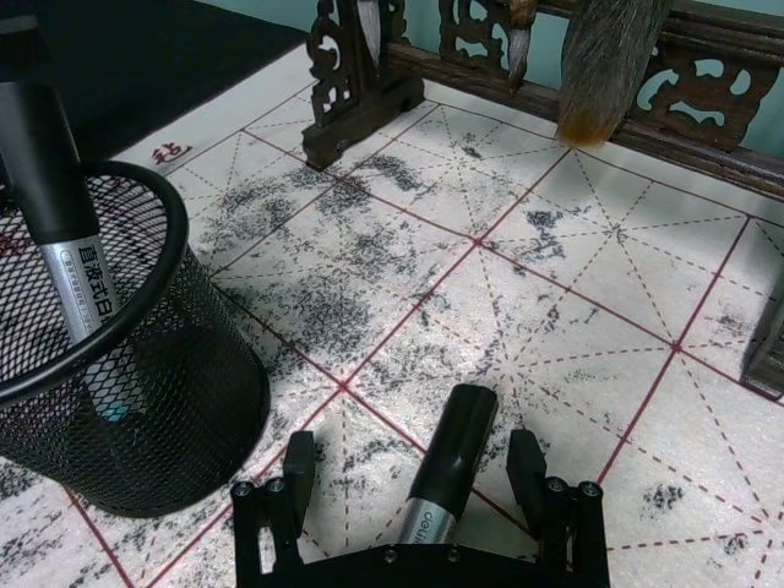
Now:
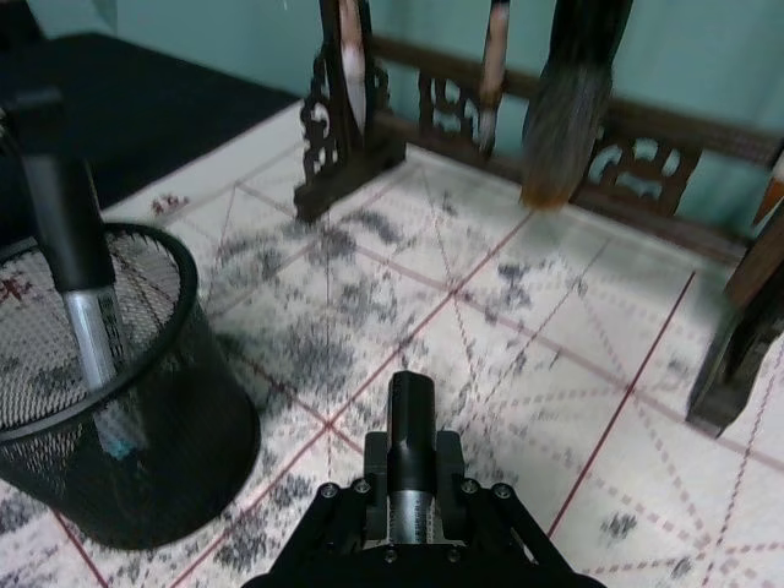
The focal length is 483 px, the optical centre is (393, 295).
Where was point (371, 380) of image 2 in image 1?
[389, 337]
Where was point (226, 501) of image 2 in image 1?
[234, 467]
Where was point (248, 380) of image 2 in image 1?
[255, 338]
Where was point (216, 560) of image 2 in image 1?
[224, 528]
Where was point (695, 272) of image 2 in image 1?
[751, 215]
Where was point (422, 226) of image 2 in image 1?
[442, 170]
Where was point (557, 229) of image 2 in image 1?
[596, 170]
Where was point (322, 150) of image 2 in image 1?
[332, 87]
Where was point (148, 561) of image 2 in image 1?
[154, 528]
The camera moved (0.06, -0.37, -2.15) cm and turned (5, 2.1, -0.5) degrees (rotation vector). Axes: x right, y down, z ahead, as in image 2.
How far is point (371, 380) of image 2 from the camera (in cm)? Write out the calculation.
In image 1: (389, 337)
Lens distortion: small
With the camera's turn undone = (389, 337) rotated by (-5, -2.1, 0.5) degrees = (371, 380)
Parallax in x = 371 − 371 = 0 px, too small to triangulate
Depth ≈ 23.4 cm
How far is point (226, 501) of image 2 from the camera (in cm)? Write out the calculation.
In image 1: (234, 467)
Lens distortion: small
With the camera's turn undone = (234, 467) rotated by (-5, -2.1, 0.5) degrees = (206, 517)
Parallax in x = 206 − 226 = -20 px
Pixels from centre = 206 − 393 = -187 px
Depth = (focal length × move right − pixels from centre × move ahead) / parallax = (483 × 0.06 − (-187) × (-2.15)) / (-20) = (28.98 − 402.05) / (-20) = -373.07 / (-20) = 18.7 cm
